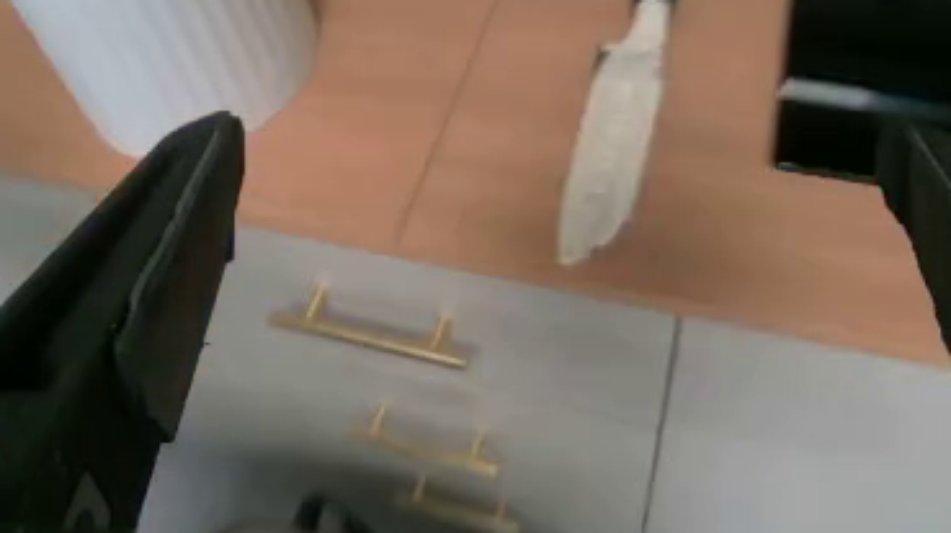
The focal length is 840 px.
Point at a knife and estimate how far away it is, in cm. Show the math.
Pixel: (624, 93)
Edges: (591, 89), (659, 106)
Span in pixels = √((659 − 591)² + (106 − 89)²) = 70 px
True span ≈ 4.1 cm
Depth = focal length × true span ÷ span in pixels = 840 × 4.1 ÷ 70 = 49.2 cm
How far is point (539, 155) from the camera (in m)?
0.49
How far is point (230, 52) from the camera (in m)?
0.48
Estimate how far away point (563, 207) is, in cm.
46.3
